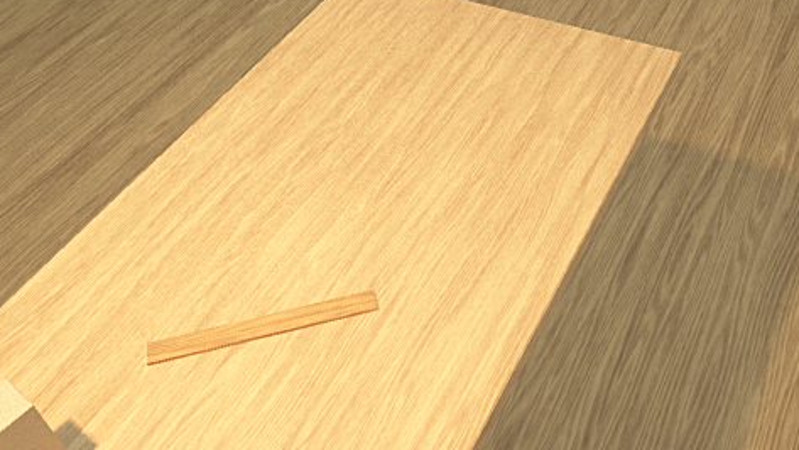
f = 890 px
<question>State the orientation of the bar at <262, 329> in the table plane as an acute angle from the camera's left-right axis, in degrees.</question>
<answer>about 12 deg</answer>
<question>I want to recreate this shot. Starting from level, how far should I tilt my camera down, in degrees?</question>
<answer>about 48 deg</answer>
